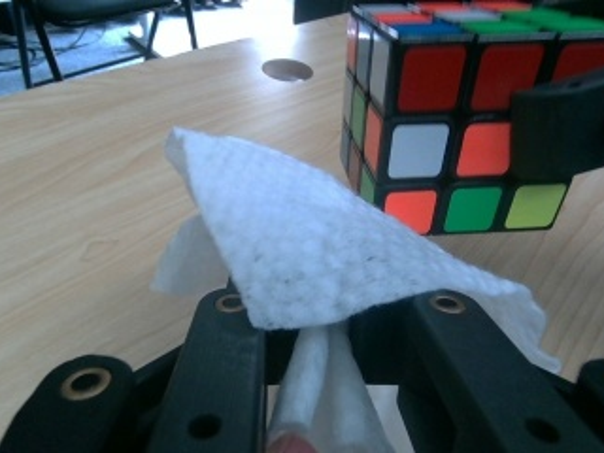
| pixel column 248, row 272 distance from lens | 0.080m |
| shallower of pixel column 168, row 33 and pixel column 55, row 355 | pixel column 55, row 355 |
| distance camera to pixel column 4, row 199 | 0.230m |
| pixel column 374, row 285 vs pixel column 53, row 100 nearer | pixel column 374, row 285 |
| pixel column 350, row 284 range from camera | 0.082m |
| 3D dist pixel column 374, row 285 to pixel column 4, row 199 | 0.243m |
